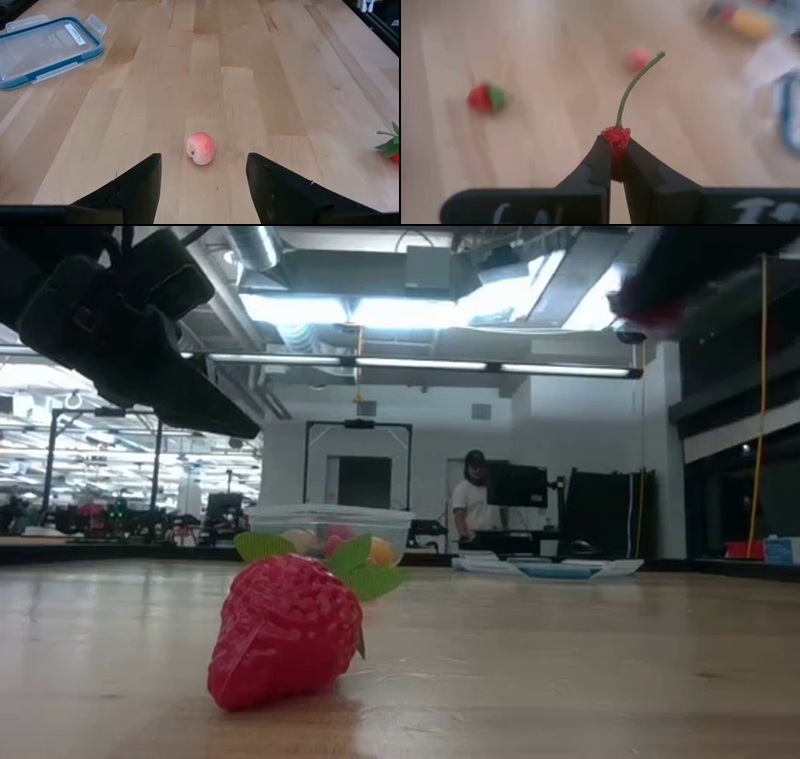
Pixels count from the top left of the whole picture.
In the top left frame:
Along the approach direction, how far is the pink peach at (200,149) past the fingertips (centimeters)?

10.2

